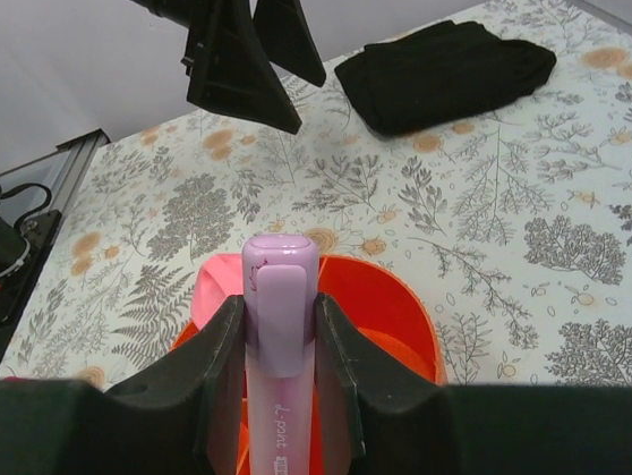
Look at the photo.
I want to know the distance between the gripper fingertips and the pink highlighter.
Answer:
2.2 cm
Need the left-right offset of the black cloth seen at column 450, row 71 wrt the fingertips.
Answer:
right 18.2 cm
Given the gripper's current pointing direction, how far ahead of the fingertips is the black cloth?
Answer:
38.4 cm
